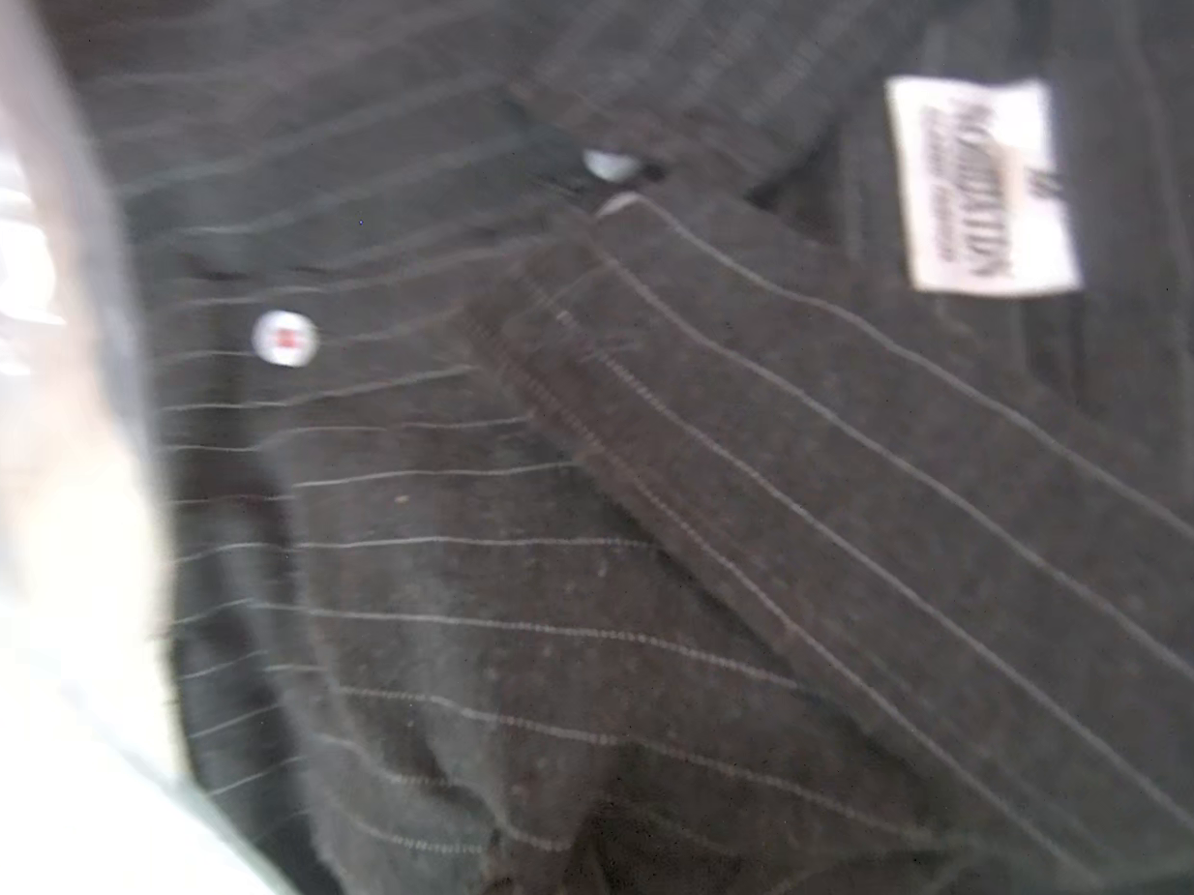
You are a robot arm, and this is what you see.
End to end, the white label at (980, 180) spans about 3 cm.
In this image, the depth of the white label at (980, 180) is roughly 10 cm.
